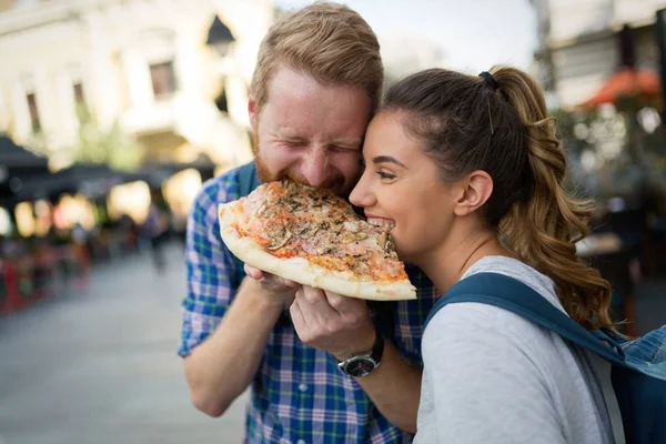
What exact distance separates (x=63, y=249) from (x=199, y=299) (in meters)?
14.2

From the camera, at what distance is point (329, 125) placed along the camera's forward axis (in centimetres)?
156

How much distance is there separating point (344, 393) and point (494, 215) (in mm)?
765

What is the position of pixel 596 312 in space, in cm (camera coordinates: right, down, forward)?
(86, 30, 164)

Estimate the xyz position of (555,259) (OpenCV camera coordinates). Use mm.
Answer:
(698, 117, 1570)

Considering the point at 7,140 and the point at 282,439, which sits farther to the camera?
the point at 7,140

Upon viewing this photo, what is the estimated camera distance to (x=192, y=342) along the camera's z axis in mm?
1774

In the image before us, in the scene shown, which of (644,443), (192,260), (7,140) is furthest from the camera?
(7,140)

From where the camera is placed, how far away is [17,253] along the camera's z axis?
12070mm

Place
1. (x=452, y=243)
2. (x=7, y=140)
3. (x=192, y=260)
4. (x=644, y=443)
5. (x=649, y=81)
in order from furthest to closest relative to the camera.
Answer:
(x=7, y=140) > (x=649, y=81) > (x=192, y=260) > (x=452, y=243) > (x=644, y=443)

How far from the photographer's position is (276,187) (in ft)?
5.59

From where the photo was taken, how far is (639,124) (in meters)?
8.17

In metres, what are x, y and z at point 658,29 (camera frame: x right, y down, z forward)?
(2.65, -1.57, 4.08)

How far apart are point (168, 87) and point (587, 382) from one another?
93.9 feet

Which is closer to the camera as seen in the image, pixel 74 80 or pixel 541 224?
pixel 541 224

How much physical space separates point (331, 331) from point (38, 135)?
32727mm

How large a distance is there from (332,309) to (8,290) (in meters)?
12.1

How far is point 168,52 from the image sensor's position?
26453 mm

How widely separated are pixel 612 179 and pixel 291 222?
8.32 m

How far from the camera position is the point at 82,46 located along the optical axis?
27.5 m

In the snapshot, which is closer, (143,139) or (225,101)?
(225,101)

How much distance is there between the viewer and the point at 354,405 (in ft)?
5.42

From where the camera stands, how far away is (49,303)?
11906mm
